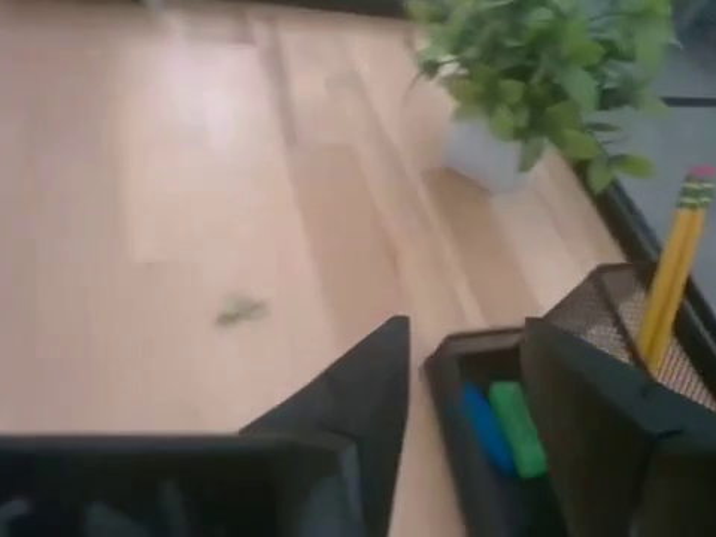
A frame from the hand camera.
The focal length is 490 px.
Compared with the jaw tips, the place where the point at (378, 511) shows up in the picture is lower.
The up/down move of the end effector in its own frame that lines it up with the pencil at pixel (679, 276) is 1.0in down.
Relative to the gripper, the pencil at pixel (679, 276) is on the right.
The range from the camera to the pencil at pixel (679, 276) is 8.6in.
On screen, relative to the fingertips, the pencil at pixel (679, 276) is higher.
